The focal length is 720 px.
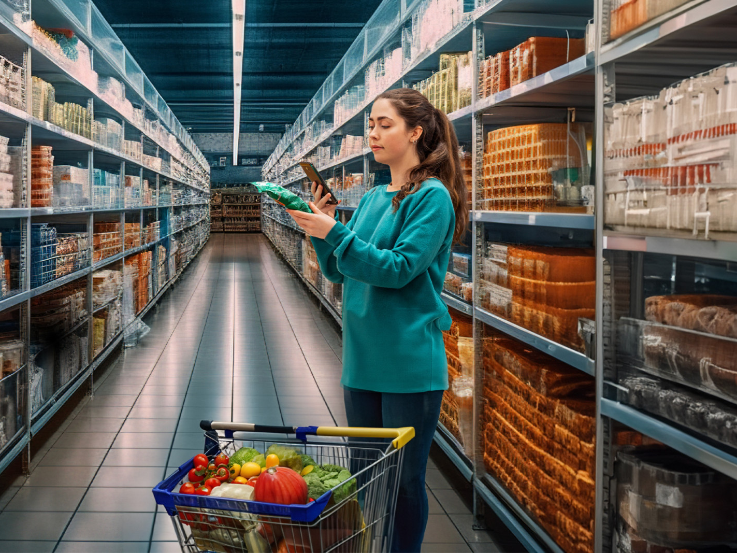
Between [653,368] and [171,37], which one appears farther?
[171,37]

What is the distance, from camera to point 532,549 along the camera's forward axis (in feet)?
8.79

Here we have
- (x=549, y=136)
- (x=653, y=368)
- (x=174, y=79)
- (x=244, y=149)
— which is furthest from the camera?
(x=244, y=149)

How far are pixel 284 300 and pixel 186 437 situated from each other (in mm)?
6659

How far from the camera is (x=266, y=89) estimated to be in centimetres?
2037

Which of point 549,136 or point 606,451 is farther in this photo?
point 549,136

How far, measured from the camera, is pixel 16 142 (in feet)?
15.4

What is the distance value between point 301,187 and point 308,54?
371cm

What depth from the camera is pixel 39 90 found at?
4.29 meters

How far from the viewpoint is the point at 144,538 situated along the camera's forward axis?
3097 mm

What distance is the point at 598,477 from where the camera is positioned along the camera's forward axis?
220 centimetres

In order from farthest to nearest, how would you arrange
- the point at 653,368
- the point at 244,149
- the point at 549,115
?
the point at 244,149 → the point at 549,115 → the point at 653,368

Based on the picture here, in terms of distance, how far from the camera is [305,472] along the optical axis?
157 cm

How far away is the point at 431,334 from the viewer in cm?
215

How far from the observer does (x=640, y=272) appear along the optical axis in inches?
87.1

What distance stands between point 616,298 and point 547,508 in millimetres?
956

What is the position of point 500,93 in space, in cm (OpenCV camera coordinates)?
(54, -76, 300)

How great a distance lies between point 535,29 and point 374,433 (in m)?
2.57

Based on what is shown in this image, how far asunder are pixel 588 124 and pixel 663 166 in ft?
3.54

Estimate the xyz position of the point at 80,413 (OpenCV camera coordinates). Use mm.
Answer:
(-2017, 956, 5001)

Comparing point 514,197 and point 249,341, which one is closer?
point 514,197

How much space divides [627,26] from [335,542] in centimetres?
153

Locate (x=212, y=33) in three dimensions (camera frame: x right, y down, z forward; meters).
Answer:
(-3.09, -4.78, 14.18)
